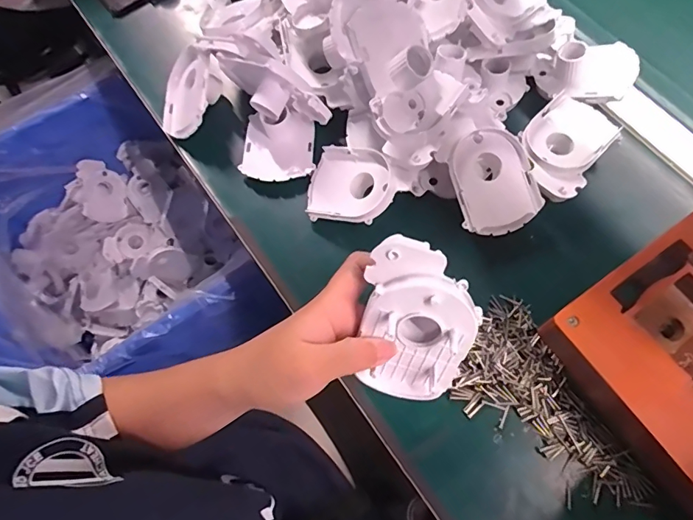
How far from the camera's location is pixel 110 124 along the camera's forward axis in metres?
0.746

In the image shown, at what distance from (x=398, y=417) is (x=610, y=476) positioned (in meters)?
0.157

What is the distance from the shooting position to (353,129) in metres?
0.413

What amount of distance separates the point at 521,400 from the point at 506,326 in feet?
0.186

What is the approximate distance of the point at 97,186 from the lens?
78.2 centimetres

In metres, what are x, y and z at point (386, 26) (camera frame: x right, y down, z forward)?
(0.031, -0.180, 0.349)

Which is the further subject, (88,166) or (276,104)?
(88,166)

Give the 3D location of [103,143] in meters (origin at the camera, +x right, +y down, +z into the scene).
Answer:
(-0.384, -0.184, 0.756)

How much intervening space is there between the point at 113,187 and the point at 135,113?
0.435 ft

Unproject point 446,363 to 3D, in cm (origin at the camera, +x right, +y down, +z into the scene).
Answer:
(6.1, 6.3, 27.1)

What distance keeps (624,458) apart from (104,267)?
79.8 centimetres

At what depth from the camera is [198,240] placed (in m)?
0.796

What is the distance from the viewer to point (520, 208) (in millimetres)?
365

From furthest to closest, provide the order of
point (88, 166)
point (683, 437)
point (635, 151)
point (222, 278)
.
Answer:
point (88, 166)
point (222, 278)
point (635, 151)
point (683, 437)

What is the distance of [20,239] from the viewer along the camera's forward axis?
0.785m

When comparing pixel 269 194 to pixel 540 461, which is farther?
pixel 269 194

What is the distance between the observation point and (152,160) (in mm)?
802

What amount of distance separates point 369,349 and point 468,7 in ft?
0.996

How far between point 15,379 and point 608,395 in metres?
0.411

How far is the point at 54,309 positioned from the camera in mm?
806

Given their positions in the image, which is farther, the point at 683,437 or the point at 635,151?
the point at 635,151

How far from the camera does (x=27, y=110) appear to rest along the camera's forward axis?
68.6 cm

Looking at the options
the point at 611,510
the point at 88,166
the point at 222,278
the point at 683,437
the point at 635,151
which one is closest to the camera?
the point at 683,437
